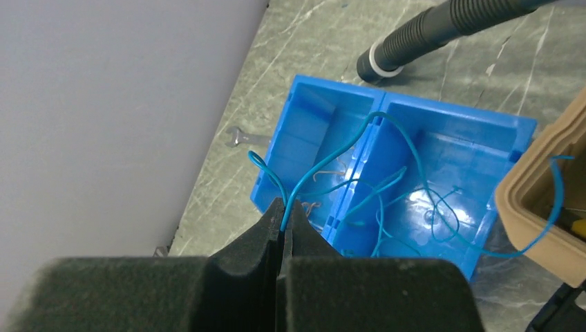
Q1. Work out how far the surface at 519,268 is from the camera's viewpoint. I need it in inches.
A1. 13.5

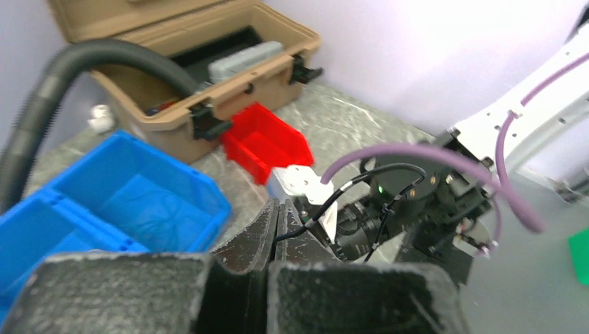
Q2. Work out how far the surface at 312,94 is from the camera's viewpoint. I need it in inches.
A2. 32.9

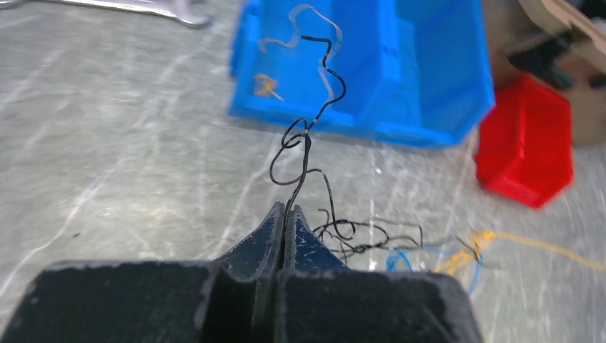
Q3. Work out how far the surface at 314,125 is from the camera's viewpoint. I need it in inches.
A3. 14.1

